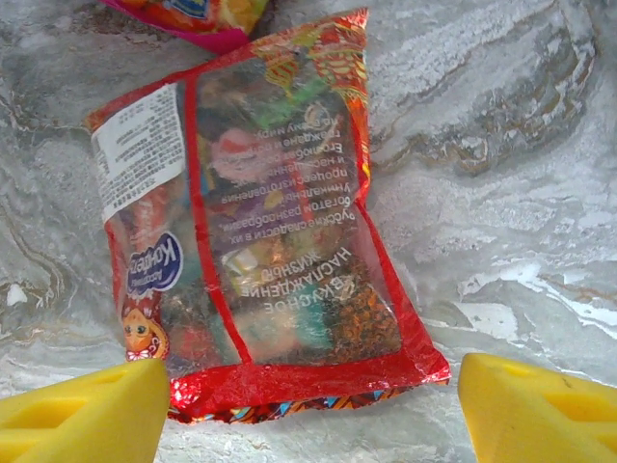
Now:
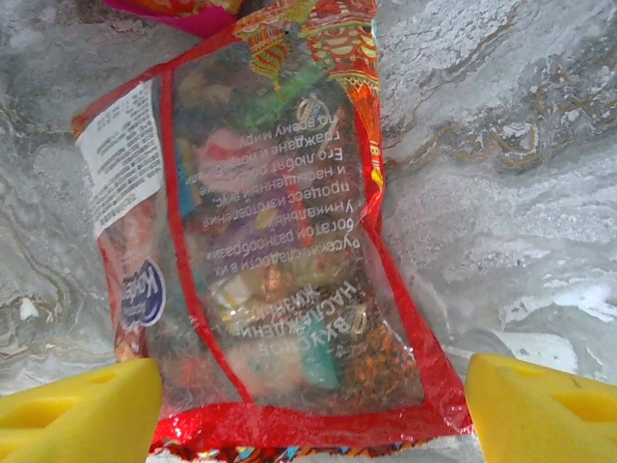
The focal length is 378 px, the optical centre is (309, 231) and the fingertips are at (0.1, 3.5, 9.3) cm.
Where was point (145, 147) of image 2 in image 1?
[167, 138]
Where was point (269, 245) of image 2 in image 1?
[279, 218]
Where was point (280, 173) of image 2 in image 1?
[291, 161]
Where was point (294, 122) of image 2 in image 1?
[303, 121]
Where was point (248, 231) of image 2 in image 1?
[261, 206]
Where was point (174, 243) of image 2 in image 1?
[193, 217]
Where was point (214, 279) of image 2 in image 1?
[229, 247]
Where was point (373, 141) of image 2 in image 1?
[363, 141]
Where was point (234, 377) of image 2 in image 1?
[237, 338]
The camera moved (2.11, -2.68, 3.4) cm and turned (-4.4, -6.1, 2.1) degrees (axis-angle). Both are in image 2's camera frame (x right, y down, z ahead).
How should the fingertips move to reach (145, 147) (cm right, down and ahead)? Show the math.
In image 1: (167, 138)
Lens distortion: small
Without the rotation = (167, 138) rotated by (4.4, 6.1, -2.1) degrees = (205, 115)
Disparity in x = 205 − 145 = 60 px
Pixels from centre = 205 − 309 = -104 px
Depth = (focal length × move right − pixels from centre × move ahead) ÷ disparity = (378 × 2.11 − (-104) × 3.4) ÷ 60 = (797.58 − (-353.6)) ÷ 60 = 1151.18 ÷ 60 = 19.2 cm
Right of the camera = (x − centre x) × depth ÷ focal length = (145 − 309) × 19.2 ÷ 378 = -8.3 cm
Down from the camera = (y − centre y) × depth ÷ focal length = (147 − 231) × 19.2 ÷ 378 = -4.3 cm
From the fingertips = (right, down, depth) − fingertips = (-8.3, -4.3, 19.2) − (0.1, 3.5, 9.3) = (-8.4, -7.8, 9.9) cm
Is that point where the fingertips would close? no
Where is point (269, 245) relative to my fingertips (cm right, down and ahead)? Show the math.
In image 1: (279, 218)
Lens distortion: small
Without the rotation = (279, 218) rotated by (4.4, 6.1, -2.1) degrees = (318, 189)
Disparity in y = 189 − 245 = -56 px
Pixels from centre = 189 − 231 = -42 px
Depth = (focal length × move down − pixels from centre × move ahead) ÷ disparity = (378 × (-2.68) − (-42) × 3.4) ÷ (-56) = (-1013.04 − (-142.8)) ÷ (-56) = -870.24 ÷ (-56) = 15.5 cm
Right of the camera = (x − centre x) × depth ÷ focal length = (269 − 309) × 15.5 ÷ 378 = -1.6 cm
Down from the camera = (y − centre y) × depth ÷ focal length = (245 − 231) × 15.5 ÷ 378 = 0.6 cm
From the fingertips = (right, down, depth) − fingertips = (-1.6, 0.6, 15.5) − (0.1, 3.5, 9.3) = (-1.7, -2.9, 6.2) cm
Is that point where the fingertips would close? no
